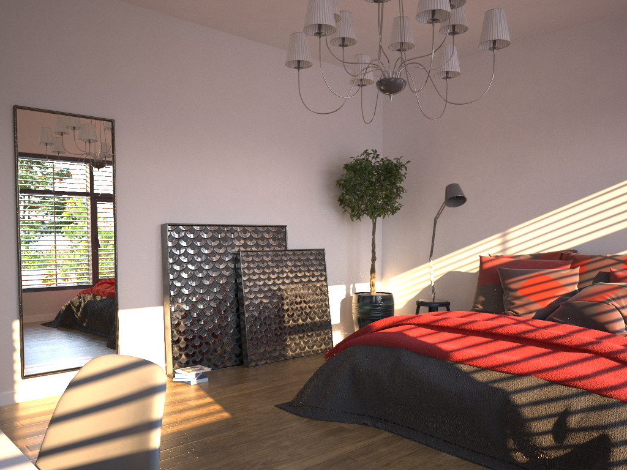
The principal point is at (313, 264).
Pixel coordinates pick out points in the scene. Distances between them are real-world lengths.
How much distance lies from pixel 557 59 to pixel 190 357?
13.3ft

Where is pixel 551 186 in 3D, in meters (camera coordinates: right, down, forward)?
(2.10, -0.69, 4.78)

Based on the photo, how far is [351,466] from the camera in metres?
2.69

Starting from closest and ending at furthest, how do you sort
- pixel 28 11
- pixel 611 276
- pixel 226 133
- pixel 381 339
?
pixel 381 339 → pixel 28 11 → pixel 611 276 → pixel 226 133

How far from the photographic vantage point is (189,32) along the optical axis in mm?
4489

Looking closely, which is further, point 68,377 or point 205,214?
point 205,214

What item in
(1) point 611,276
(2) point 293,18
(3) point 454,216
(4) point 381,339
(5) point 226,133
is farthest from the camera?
(3) point 454,216

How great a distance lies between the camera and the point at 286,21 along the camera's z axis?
4486 mm

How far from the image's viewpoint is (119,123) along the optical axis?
4.13m

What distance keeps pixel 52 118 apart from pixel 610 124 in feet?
14.1

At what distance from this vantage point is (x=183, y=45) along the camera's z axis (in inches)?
176

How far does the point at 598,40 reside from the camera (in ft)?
14.6

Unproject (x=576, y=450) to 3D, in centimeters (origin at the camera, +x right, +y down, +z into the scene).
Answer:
(116, 81, 238)

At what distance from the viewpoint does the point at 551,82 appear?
15.6ft

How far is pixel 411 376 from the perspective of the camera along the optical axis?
121 inches

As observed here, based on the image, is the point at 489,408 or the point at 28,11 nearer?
the point at 489,408

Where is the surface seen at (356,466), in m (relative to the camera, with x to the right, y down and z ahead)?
(0.21, 1.00, 2.69)

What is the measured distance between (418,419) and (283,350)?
2.07m

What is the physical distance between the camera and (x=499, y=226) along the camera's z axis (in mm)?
5162

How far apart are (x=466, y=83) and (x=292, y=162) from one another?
189cm

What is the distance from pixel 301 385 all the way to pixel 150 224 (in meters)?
1.74

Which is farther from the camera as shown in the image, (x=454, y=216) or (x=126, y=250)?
(x=454, y=216)

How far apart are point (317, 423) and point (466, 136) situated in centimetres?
341
